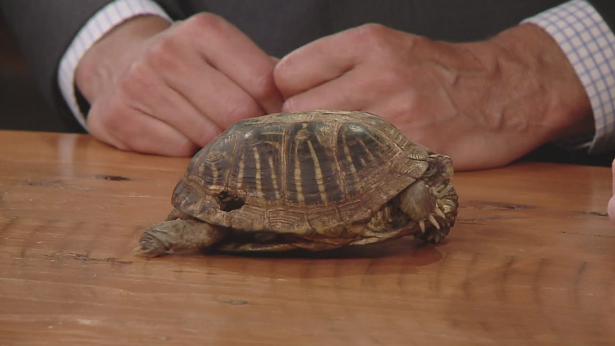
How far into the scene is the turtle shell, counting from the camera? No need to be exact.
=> About 45 centimeters.
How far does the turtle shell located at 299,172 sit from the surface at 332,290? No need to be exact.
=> About 6 centimeters.
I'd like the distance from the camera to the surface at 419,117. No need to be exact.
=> About 61 centimeters.
